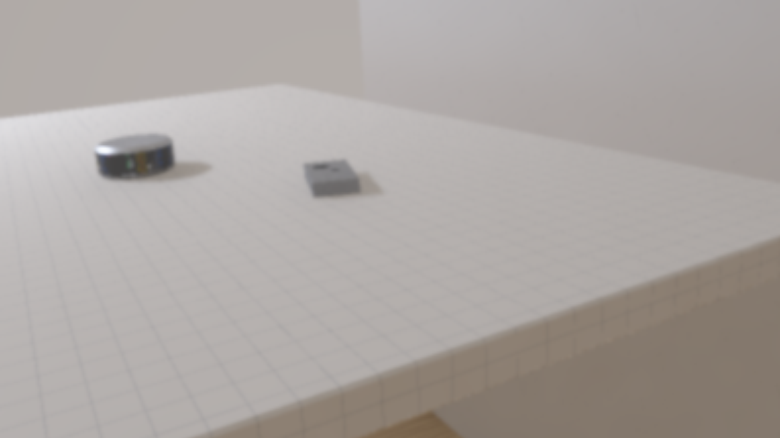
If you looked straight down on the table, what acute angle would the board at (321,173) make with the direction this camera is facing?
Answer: About 12 degrees.
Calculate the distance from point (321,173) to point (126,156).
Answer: About 226 mm.
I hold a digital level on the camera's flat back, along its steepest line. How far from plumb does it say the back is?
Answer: About 18 degrees.
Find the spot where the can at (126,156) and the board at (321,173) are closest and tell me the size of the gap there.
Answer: About 166 mm.
